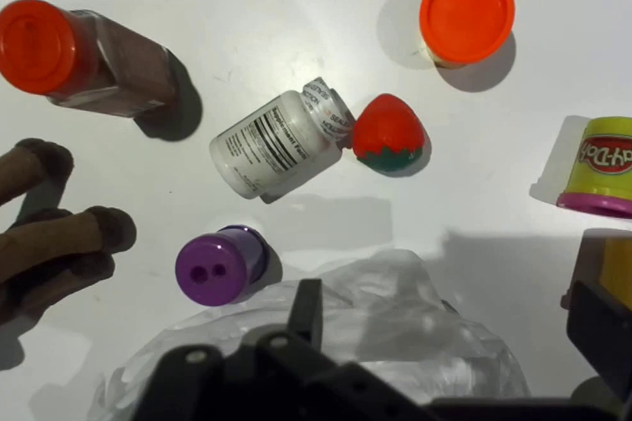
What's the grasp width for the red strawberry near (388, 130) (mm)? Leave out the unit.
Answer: 45
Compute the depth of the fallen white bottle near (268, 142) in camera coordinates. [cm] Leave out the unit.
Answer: 27.6
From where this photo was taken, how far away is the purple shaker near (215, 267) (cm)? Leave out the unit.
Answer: 28.5
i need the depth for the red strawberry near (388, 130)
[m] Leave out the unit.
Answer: 0.272
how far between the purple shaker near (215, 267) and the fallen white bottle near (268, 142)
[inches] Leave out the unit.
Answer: 3.2
